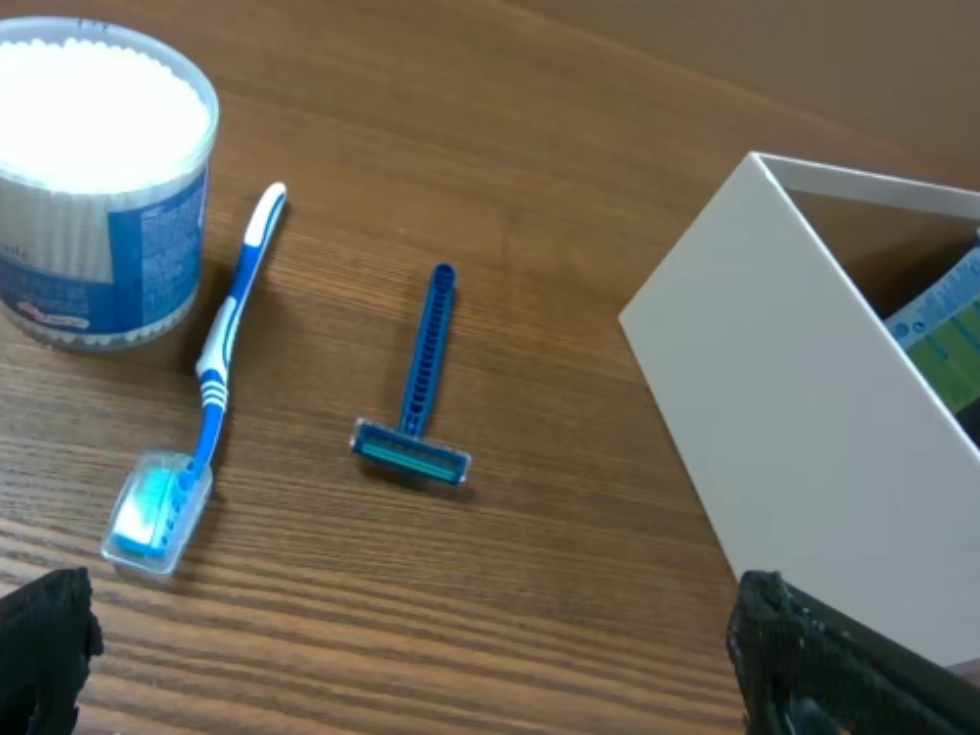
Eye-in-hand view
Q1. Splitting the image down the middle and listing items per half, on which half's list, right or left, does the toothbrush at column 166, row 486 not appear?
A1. right

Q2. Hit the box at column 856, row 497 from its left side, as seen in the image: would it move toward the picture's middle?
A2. no

